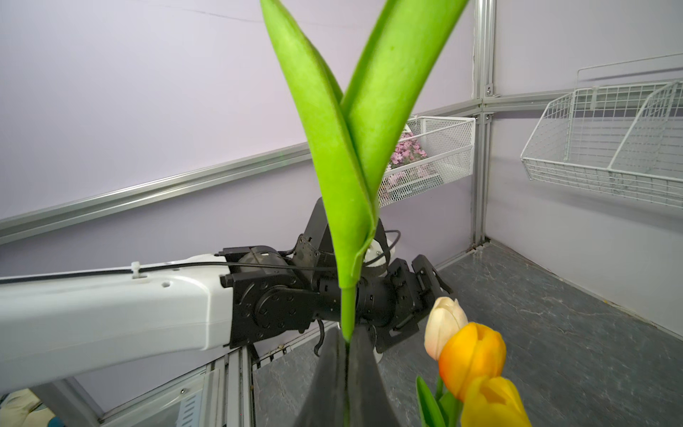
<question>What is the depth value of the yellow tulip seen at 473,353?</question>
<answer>Maybe 136mm.</answer>
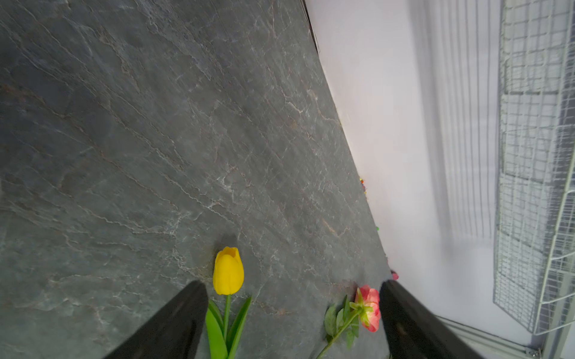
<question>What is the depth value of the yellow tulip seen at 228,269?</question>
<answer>Maybe 216mm.</answer>
